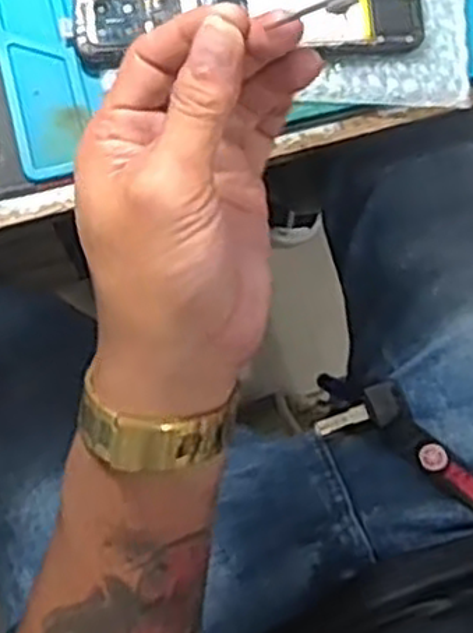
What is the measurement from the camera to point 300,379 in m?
1.119

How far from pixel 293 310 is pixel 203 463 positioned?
0.760m

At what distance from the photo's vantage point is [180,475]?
347 mm

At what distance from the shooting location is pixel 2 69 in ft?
1.327

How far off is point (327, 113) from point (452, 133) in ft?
0.680

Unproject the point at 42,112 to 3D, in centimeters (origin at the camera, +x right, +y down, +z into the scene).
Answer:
(-9.0, -9.5, 40.3)

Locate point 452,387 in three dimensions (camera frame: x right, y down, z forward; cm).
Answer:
(13.0, 4.0, 56.5)

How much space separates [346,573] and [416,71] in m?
0.262

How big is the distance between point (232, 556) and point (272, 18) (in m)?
0.344

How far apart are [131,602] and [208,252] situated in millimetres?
148

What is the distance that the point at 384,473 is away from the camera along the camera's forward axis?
549mm

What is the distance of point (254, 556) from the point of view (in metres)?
0.544

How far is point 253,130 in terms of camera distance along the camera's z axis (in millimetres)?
360

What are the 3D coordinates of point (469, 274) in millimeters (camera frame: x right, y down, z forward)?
(145, -28, 573)

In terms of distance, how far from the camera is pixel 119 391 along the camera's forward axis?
0.326 metres

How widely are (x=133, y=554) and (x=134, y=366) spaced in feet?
0.268

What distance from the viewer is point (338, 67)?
1.347 ft

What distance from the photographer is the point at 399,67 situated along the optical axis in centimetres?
41.3
